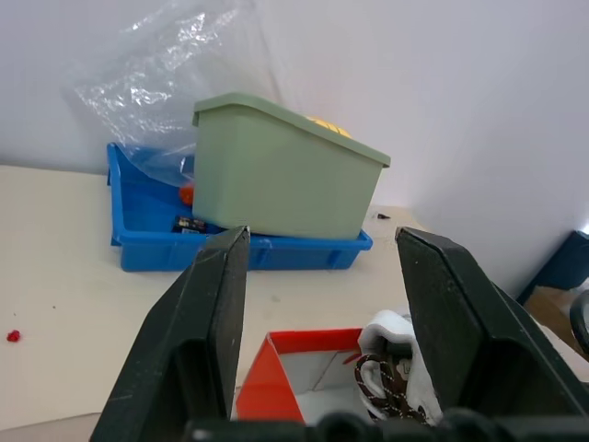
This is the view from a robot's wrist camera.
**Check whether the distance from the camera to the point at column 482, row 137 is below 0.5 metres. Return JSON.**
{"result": false}

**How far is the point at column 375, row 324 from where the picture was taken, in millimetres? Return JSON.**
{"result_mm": 292}

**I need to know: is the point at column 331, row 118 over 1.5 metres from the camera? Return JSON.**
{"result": false}

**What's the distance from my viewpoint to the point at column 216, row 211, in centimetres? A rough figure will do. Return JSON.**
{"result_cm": 42}

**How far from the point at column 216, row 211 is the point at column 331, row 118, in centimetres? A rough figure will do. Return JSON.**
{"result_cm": 34}

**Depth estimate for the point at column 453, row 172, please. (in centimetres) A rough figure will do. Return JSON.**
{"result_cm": 88}

